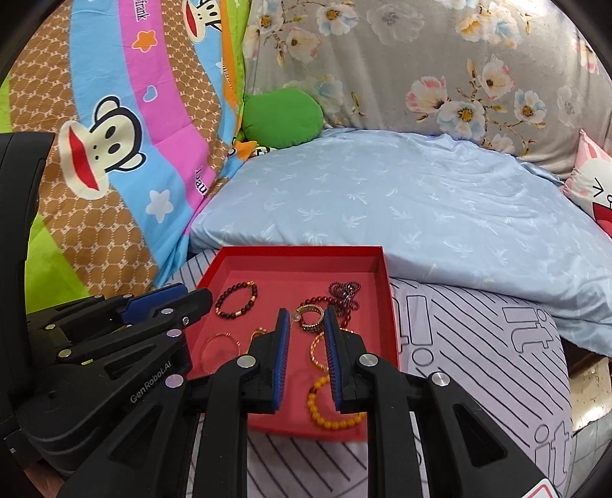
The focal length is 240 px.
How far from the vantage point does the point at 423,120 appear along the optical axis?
2.580 feet

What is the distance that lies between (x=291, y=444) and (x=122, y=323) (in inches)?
7.03

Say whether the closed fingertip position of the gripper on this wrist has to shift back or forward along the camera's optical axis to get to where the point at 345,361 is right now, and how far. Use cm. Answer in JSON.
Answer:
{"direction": "back", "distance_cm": 4.9}

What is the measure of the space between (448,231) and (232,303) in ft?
1.197

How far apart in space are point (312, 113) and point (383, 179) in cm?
56.2

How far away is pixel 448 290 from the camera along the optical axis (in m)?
0.292

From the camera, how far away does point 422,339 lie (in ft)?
0.804

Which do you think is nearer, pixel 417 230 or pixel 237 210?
pixel 417 230

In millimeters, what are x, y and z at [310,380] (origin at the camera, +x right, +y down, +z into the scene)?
(3, 129, 227)

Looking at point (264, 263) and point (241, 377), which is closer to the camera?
point (241, 377)

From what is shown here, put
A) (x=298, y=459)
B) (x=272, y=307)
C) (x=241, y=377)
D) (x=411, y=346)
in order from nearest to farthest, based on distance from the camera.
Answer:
(x=241, y=377) → (x=298, y=459) → (x=411, y=346) → (x=272, y=307)

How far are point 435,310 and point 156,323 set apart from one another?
301 millimetres

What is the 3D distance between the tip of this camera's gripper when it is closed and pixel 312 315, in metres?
0.168

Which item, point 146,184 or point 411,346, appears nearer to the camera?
point 411,346

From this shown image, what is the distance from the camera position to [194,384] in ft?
0.225

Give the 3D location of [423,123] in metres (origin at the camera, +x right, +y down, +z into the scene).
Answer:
(0.490, -0.564, 0.798)

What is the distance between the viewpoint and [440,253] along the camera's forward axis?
311 millimetres

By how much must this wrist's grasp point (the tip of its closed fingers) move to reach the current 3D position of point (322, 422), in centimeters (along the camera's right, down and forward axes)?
(1.3, 11.8, 5.4)

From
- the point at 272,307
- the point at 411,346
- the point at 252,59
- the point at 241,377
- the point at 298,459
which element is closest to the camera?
the point at 241,377

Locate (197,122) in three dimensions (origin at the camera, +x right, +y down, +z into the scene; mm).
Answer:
(-266, -330, 466)

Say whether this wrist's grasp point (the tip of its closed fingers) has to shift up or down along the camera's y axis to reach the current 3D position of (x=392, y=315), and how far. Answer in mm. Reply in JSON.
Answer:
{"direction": "down", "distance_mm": 22}

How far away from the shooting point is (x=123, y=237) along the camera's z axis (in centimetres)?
30.2

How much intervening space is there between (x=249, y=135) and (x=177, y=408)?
921 millimetres

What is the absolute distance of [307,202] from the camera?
0.459m

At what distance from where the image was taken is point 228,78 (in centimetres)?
58.4

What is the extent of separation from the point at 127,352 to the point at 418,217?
43.2 cm

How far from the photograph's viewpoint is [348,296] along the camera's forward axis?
0.298m
